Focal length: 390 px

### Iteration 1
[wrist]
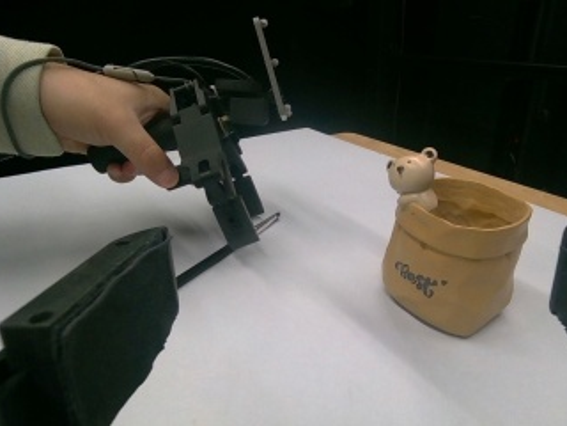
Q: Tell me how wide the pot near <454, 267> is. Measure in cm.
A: 7.4 cm

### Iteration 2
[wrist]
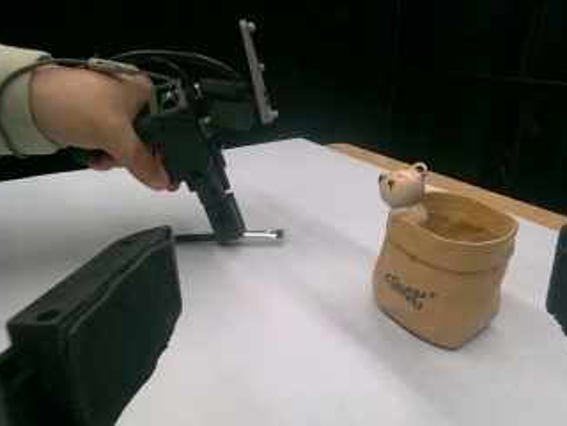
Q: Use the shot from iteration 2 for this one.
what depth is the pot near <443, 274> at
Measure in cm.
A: 22.2 cm
